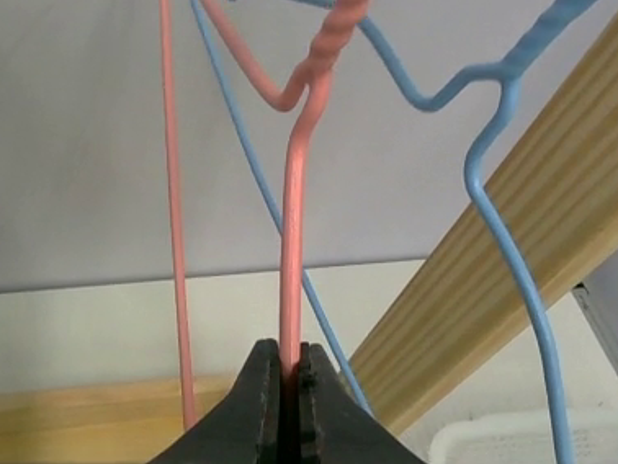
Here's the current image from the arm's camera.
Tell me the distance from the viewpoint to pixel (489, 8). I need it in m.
0.491 meters
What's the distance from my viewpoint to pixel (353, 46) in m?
0.485 meters
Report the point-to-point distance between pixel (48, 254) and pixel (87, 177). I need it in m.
0.108 meters
